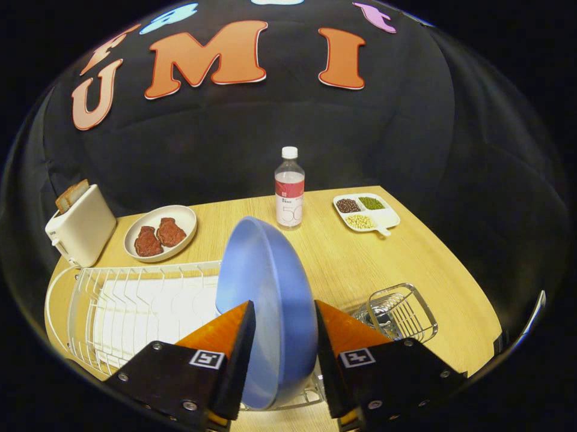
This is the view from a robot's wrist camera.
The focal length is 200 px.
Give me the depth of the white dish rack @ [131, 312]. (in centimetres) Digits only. 21.0
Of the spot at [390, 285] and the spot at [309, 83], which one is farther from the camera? spot at [309, 83]
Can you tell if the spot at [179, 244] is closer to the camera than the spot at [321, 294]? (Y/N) N
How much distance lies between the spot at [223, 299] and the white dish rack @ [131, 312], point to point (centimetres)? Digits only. 19.9
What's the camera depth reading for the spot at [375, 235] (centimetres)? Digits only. 41.2
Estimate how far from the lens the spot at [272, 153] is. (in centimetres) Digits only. 55.6
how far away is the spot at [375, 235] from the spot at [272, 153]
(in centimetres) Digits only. 38.5
